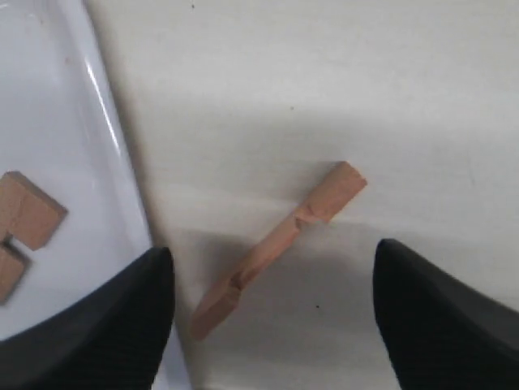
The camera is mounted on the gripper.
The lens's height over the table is 14.5 cm.
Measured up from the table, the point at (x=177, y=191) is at 0.0 cm.
